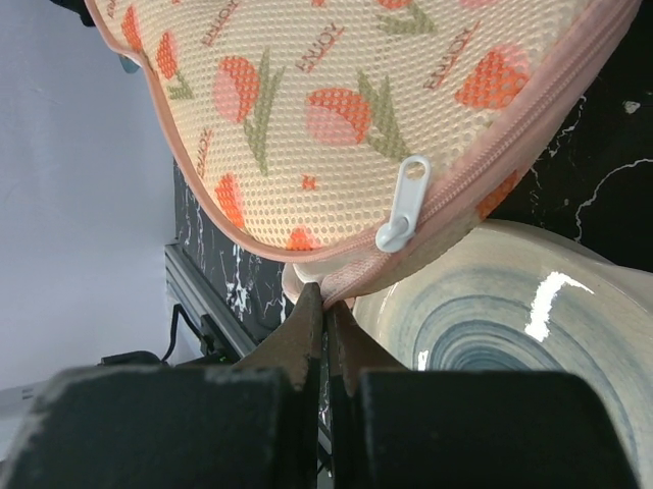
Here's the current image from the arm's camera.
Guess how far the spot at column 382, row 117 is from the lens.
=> 12.3 cm
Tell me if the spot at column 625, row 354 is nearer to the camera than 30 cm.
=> Yep
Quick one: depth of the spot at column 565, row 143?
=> 16.0 cm
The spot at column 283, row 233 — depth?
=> 13.3 cm
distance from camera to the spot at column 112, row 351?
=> 74.9 cm
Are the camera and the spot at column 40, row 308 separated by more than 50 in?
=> Nope
